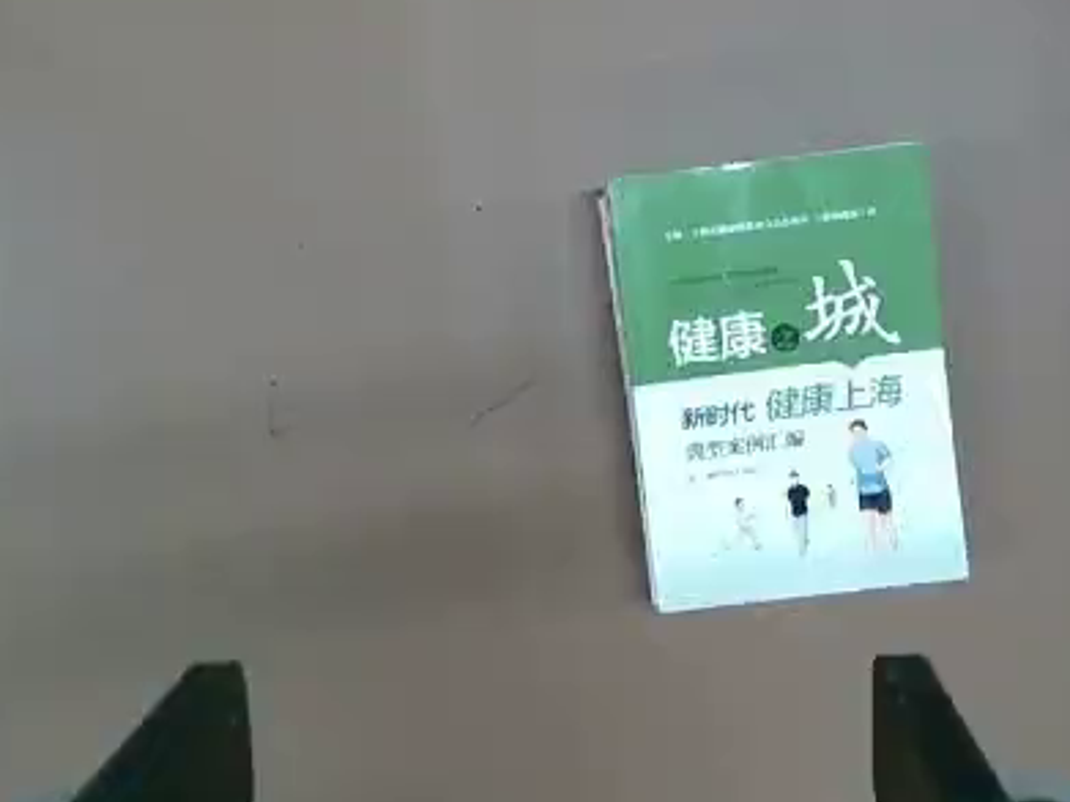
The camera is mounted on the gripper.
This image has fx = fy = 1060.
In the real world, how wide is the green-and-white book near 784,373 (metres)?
0.175 metres
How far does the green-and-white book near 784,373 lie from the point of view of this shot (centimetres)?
57.9 centimetres
